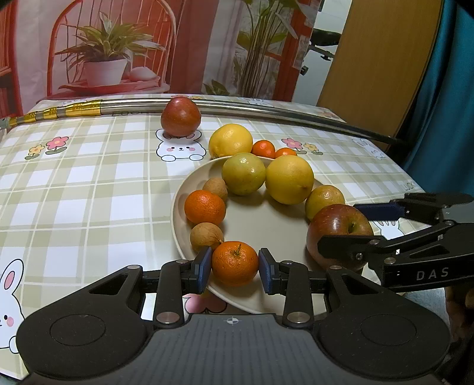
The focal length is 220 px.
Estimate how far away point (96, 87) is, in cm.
51.6
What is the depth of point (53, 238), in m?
0.152
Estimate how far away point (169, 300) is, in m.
0.069
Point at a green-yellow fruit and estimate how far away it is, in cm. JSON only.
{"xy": [244, 170], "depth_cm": 21.3}
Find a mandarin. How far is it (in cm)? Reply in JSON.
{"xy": [203, 206], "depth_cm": 17.6}
